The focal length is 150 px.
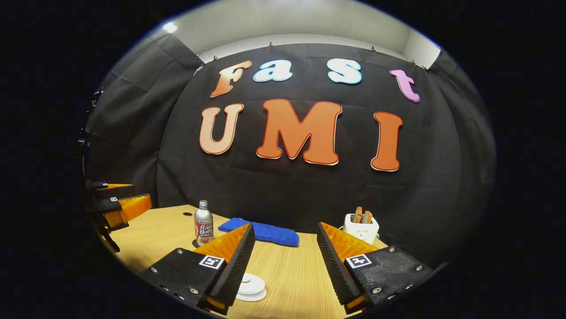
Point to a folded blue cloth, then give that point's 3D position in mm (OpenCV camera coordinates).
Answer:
(261, 232), at (-105, 347, 548)

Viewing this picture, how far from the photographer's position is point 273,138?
0.620 m

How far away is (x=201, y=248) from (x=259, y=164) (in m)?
0.563

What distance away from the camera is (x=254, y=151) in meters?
0.644

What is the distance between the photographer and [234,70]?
2.334 feet

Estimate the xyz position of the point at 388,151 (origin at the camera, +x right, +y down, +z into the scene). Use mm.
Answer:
(454, -58, 492)

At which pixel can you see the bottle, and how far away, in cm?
(203,223), 33.6 cm

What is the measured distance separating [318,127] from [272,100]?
276mm

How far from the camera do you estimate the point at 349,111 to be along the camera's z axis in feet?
1.763

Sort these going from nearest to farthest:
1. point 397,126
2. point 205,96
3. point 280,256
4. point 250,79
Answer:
point 280,256, point 397,126, point 250,79, point 205,96

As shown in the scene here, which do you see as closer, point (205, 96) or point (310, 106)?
point (310, 106)

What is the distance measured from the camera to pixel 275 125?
617 mm

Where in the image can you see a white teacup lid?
(251, 285)

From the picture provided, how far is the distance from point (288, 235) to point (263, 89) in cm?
82.8

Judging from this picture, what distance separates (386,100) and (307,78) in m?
0.423

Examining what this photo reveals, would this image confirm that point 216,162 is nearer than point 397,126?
No

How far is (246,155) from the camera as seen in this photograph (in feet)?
2.142

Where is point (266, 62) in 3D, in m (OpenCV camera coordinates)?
(-0.116, -0.716, 0.666)

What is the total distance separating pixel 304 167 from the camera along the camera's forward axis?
59.0 centimetres

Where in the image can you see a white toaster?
(361, 226)

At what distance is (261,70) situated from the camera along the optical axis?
0.668 metres
